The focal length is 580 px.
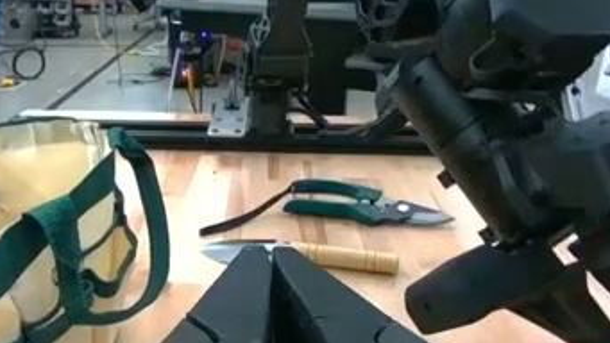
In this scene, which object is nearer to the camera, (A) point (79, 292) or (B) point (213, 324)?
(B) point (213, 324)

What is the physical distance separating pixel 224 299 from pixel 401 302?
42.8 centimetres

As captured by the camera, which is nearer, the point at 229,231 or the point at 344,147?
the point at 229,231

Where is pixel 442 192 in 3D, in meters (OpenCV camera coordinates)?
(0.158, 0.024, 0.711)

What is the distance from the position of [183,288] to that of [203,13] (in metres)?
0.661

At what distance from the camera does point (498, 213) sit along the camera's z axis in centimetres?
31.7

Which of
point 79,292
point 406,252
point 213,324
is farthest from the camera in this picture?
point 406,252

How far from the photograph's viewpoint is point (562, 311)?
0.319 m

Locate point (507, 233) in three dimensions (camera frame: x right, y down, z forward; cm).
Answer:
(10.1, 3.1, 31.4)

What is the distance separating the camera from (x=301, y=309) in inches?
3.20

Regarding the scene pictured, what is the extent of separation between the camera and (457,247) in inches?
23.06

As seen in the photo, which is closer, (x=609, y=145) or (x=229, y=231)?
(x=609, y=145)

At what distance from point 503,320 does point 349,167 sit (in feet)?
1.071

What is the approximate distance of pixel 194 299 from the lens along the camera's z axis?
464 millimetres

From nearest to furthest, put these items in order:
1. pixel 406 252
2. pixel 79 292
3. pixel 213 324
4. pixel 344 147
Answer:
pixel 213 324 < pixel 79 292 < pixel 406 252 < pixel 344 147

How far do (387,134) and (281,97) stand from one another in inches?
5.78

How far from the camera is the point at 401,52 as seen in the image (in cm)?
35.0

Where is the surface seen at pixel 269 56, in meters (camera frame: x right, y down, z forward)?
(-0.046, -0.144, 0.723)

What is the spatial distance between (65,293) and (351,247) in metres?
0.359

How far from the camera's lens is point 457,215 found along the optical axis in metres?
0.654

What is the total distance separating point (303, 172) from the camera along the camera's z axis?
2.396 feet

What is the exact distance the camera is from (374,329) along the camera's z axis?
0.074m

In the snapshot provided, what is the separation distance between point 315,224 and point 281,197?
0.182 feet
